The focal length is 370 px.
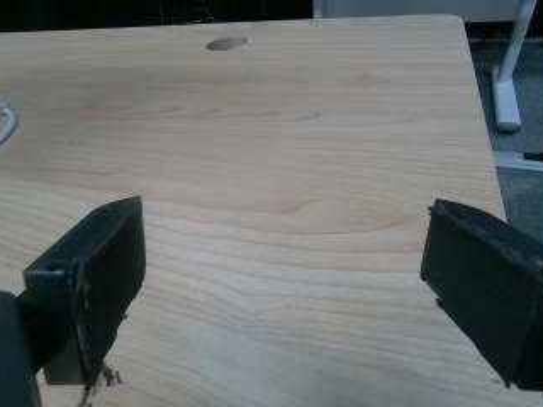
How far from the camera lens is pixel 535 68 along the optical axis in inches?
65.06

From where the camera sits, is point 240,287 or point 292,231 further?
point 292,231

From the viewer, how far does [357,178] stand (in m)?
0.21

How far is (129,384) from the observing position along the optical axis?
13.3 centimetres

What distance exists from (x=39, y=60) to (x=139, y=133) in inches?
12.10

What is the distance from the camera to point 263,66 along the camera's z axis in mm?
360

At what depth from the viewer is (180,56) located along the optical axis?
41.1cm

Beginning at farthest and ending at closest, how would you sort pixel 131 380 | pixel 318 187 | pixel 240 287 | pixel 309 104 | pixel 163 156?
1. pixel 309 104
2. pixel 163 156
3. pixel 318 187
4. pixel 240 287
5. pixel 131 380

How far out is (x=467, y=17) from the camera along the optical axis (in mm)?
1470

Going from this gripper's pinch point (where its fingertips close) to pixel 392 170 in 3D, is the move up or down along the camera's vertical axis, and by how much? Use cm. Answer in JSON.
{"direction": "up", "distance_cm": 2.5}

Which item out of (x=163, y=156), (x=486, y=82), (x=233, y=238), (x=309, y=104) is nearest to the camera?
(x=233, y=238)

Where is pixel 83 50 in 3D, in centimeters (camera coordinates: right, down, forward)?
(-25.4, -20.8, 48.0)

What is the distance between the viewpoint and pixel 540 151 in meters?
1.21

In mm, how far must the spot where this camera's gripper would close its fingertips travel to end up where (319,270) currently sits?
62

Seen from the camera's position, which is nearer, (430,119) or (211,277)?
(211,277)

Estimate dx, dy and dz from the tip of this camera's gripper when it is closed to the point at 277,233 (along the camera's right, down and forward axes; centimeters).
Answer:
(0.2, 0.9, 7.4)

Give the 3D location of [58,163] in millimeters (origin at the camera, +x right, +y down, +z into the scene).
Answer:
(-155, -29, 258)

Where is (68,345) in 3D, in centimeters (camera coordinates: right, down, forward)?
(-3.7, 2.6, 6.4)

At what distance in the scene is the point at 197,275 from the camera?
169 mm

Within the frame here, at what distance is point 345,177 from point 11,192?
0.717 feet

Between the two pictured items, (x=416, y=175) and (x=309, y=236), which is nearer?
(x=309, y=236)

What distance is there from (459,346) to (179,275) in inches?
4.60

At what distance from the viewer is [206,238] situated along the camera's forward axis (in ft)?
0.61

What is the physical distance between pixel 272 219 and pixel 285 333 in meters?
0.07

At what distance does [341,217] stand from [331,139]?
0.07 metres

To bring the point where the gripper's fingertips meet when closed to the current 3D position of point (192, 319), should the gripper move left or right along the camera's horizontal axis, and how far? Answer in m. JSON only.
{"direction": "left", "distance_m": 0.034}

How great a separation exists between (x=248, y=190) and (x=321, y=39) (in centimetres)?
26.2
